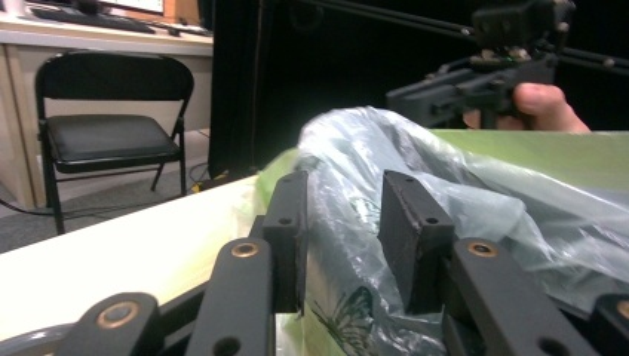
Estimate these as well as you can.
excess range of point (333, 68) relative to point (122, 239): 102.6 cm
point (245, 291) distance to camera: 5.8 cm
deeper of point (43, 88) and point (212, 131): point (212, 131)
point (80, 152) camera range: 106.0 cm
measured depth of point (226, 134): 164.1 cm
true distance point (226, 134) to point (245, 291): 166.2 cm
